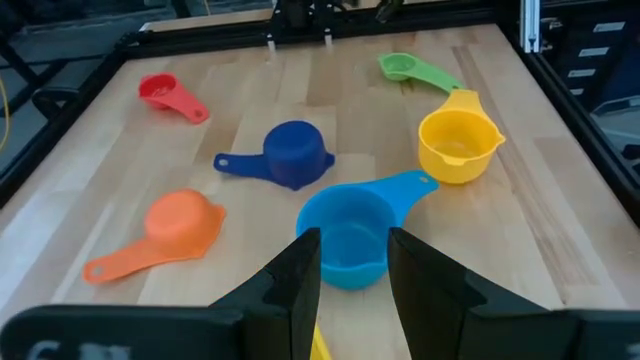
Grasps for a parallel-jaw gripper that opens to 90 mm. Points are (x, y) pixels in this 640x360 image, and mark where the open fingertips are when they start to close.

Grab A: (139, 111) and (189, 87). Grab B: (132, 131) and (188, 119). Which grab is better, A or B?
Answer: A

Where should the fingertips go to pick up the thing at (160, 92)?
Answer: [[150, 117], [192, 88]]

